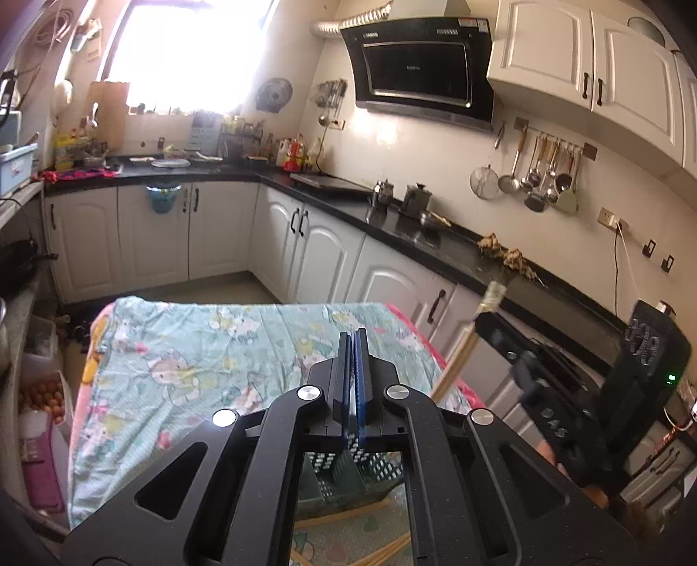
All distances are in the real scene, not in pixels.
Going straight from the spot at x=443, y=343 to the spot at x=137, y=218 covers 146.1 centimetres.
Measured from the camera, the spot at x=479, y=101 sits behind the spot at x=133, y=348 by 55.5 centimetres.
The distance separating the spot at x=479, y=101 and the spot at x=367, y=289 is roughly 102.6 centimetres.
